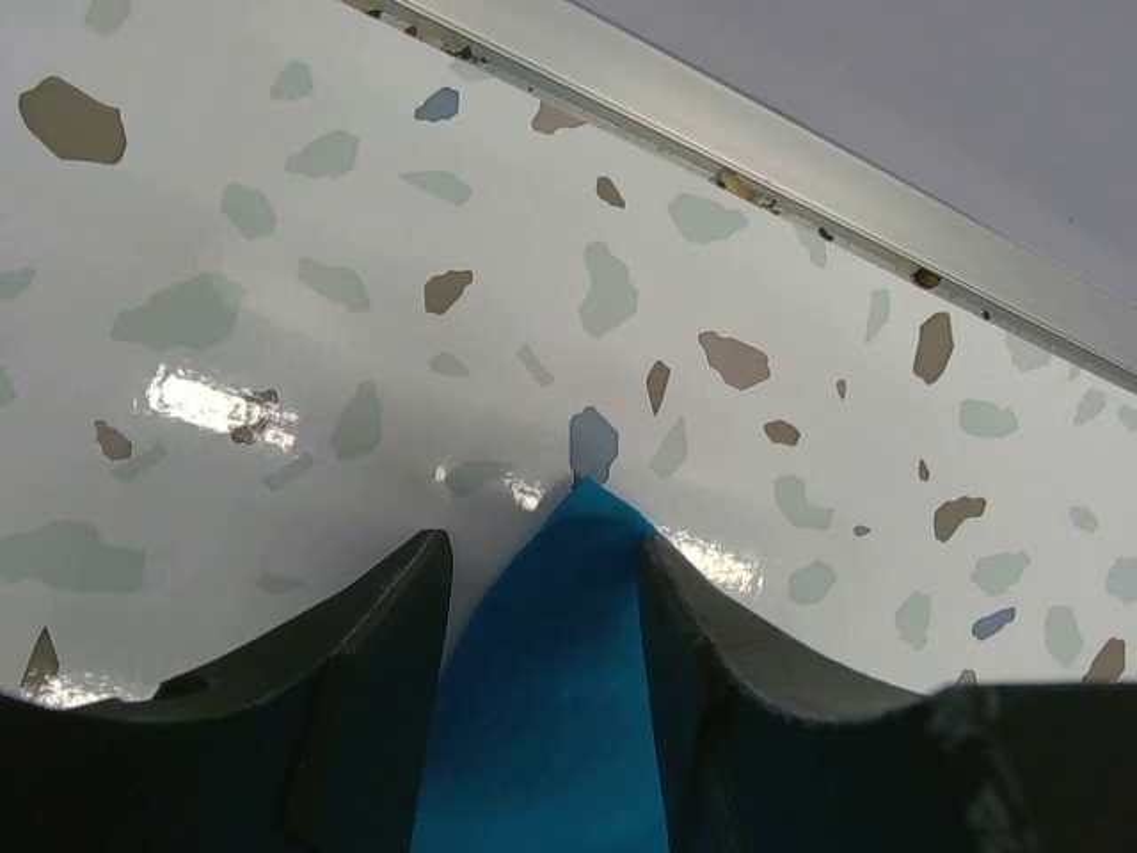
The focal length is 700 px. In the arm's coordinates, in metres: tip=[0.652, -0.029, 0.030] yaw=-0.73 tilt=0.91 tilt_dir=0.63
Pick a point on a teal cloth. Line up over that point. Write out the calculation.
Teal cloth: at (542, 747)
Spot straight below the gripper: (532, 541)
Offset right in the image ~ 0.003 m
Offset up in the image ~ -0.047 m
Image right, in the arm's axes = (cos(yaw), sin(yaw)) = (cos(-0.73), sin(-0.73)) = (0.745, -0.667)
Image up, in the arm's axes = (-sin(yaw), cos(yaw)) = (0.667, 0.745)
Move = offset right * image right + offset up * image up = 0.003 * (0.745, -0.667) + (-0.047) * (0.667, 0.745) = (-0.029, -0.037) m
New position = tip + move = (0.652, -0.029) + (-0.029, -0.037) = (0.623, -0.066) m
Length of the move = sqrt((-0.029)**2 + (-0.037)**2) = 0.047 m
Lined up before moving (within 0.02 m)? 0.047 >= 0.02, so no
